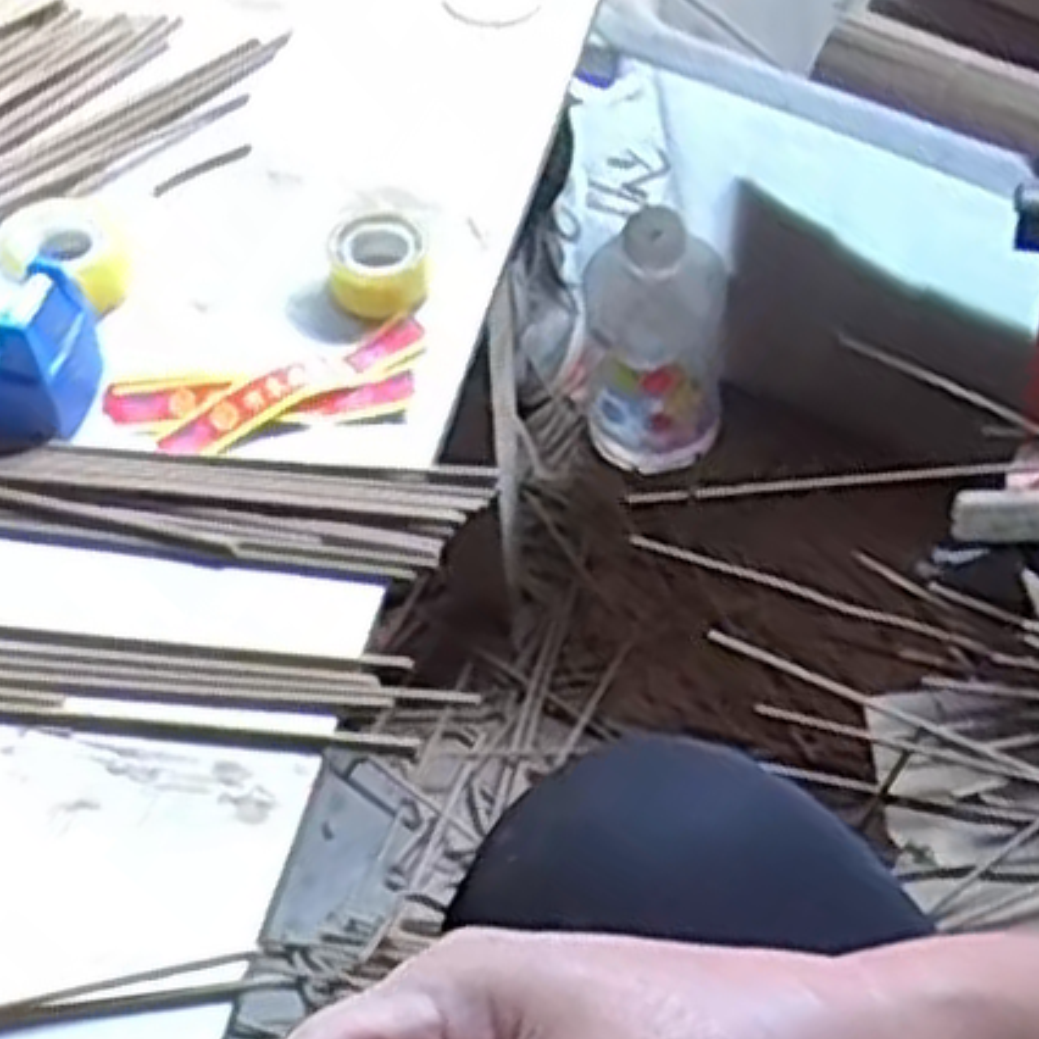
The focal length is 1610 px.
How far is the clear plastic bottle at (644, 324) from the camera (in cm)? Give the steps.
Endpoints: (652, 205), (652, 476)
Physical span ≈ 18.5 cm
Span in the image = 476 - 205 = 271 px
Distance from the camera = focal length · physical span / span in the image = 1610 · 18.5 / 271 = 109.9 cm
